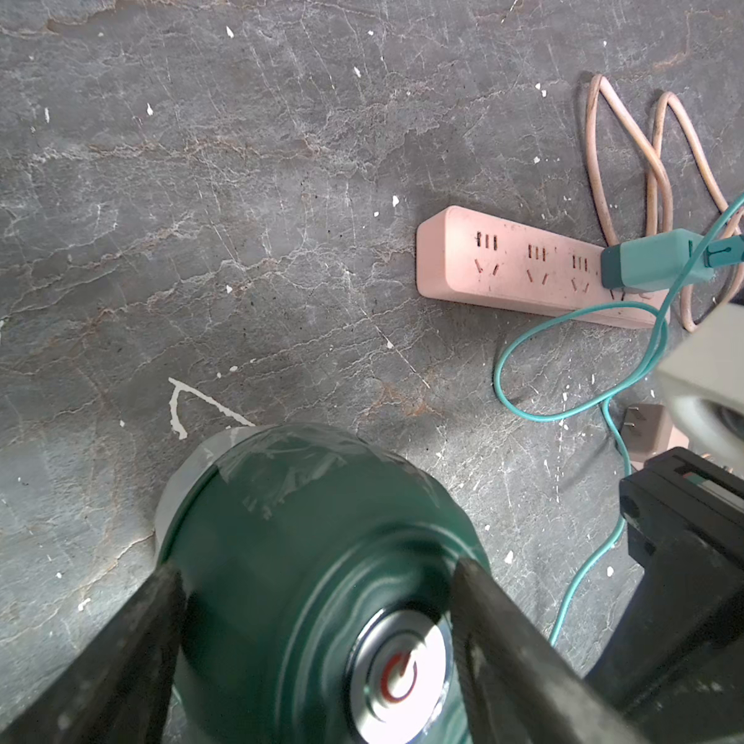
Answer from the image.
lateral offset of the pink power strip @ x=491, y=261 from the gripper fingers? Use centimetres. 9.9 centimetres to the right
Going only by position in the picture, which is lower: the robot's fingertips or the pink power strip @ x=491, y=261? the robot's fingertips
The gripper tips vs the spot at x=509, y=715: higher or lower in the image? higher
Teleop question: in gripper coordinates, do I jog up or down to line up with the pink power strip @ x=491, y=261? up
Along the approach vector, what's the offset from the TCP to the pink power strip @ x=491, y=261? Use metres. about 0.167 metres
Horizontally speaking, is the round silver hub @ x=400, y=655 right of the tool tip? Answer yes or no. yes
